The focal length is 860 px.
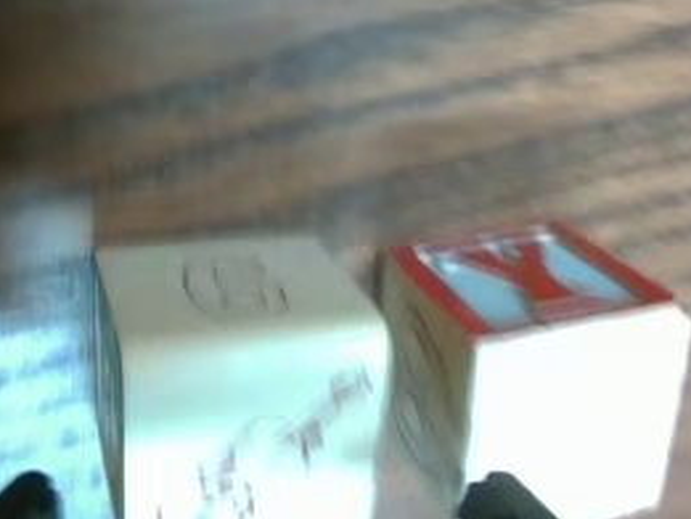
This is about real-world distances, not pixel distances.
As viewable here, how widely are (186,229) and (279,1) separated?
3.2 cm

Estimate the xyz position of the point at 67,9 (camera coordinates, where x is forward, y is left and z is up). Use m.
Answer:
(0.097, 0.033, 0.029)

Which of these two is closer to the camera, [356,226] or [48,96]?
[48,96]

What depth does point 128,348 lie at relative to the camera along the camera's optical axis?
89 millimetres

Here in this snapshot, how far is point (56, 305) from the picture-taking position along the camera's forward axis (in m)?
0.112

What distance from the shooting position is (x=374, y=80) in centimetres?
11.4

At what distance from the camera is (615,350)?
108mm

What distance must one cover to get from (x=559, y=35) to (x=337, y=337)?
0.186 feet

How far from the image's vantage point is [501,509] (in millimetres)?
85

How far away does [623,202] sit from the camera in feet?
0.453

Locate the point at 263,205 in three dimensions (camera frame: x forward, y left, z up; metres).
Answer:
(0.116, 0.011, 0.007)

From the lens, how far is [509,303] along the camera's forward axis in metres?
0.111

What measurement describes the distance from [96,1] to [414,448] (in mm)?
72

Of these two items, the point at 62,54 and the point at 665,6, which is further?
the point at 665,6

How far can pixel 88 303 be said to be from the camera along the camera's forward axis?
113 mm

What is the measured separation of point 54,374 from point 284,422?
39 mm

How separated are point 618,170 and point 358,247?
42mm

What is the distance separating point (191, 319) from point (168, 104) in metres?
0.029

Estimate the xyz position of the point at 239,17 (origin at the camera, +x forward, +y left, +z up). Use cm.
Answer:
(10.4, 1.3, 3.0)

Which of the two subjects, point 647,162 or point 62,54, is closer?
point 62,54

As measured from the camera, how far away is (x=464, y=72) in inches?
4.67
